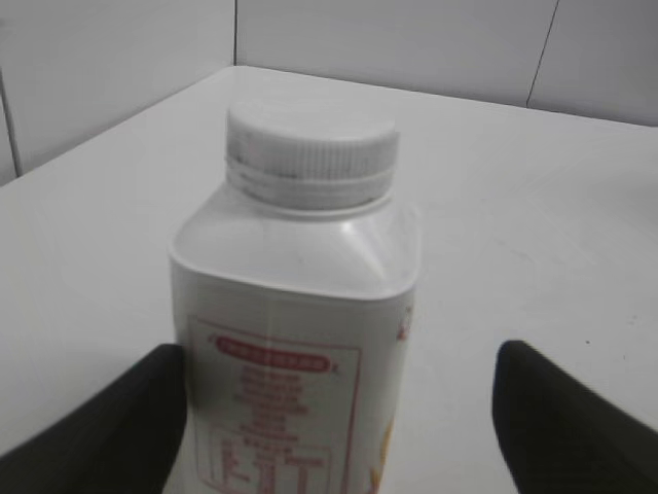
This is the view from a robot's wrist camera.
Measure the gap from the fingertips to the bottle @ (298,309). 2.8 centimeters.
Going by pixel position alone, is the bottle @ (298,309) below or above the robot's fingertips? Above.
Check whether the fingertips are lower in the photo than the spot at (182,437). No.
